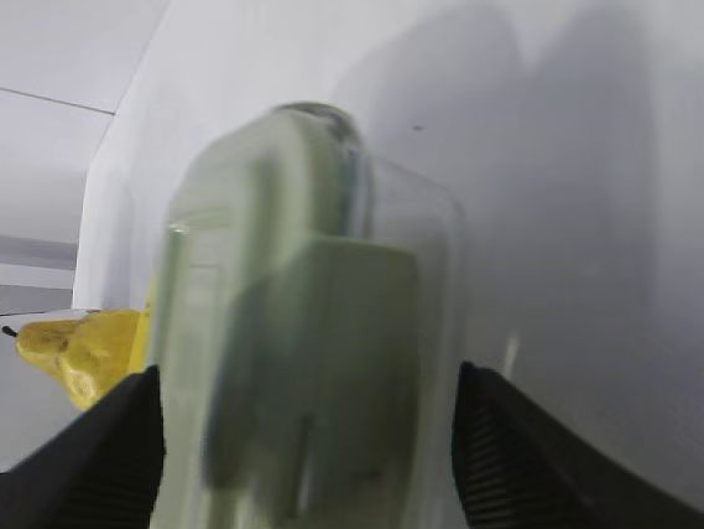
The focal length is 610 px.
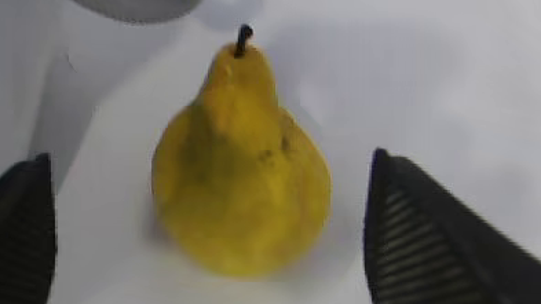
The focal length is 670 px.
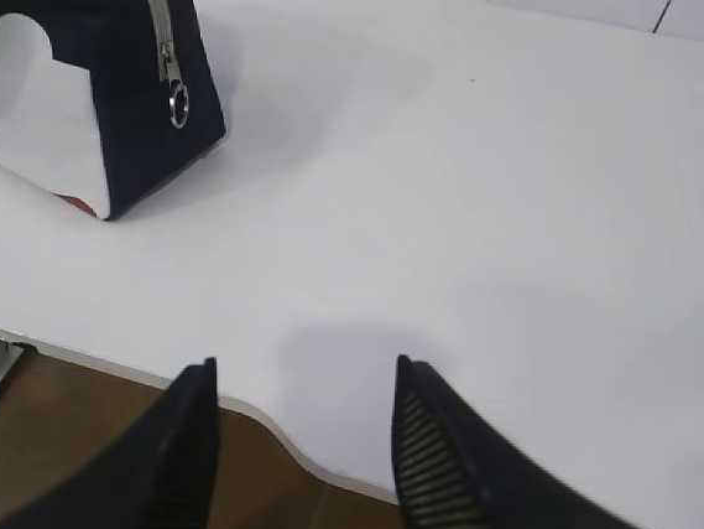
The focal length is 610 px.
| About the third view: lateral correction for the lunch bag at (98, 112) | Left. |
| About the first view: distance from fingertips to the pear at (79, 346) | 28.7 centimeters. |
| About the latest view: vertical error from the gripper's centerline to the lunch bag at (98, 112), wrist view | Up 0.8 centimeters. |
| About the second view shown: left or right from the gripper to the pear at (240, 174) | Right. |
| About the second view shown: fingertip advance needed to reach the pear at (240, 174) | 10.1 centimeters. |
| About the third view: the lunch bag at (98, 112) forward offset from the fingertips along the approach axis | 29.4 centimeters. |
